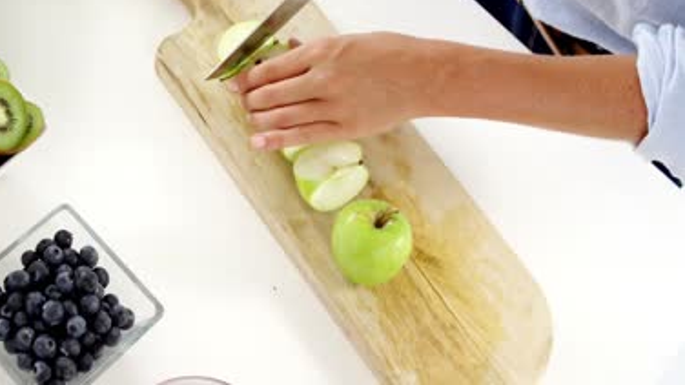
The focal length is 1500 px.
<question>In this picture, how far from the camera is the apple slice located at (330, 174)?
A) 0.63m B) 2.46m C) 1.25m</question>
<answer>C</answer>
<question>What is the depth value of pixel (17, 13)?
A) 0.25m B) 1.31m C) 0.76m D) 0.44m</question>
<answer>B</answer>
<question>Estimate the distance that separates pixel (547, 117) and the green apple located at (370, 241).
A) 0.31m B) 0.09m C) 0.05m D) 0.17m</question>
<answer>D</answer>
<question>How far is pixel (17, 13) away from the apple slice located at (330, 174)?
A) 0.31m B) 0.66m C) 0.22m D) 0.45m</question>
<answer>A</answer>
<question>What distance is pixel (297, 225) from the camera at?
A) 1.26m B) 0.67m</question>
<answer>A</answer>
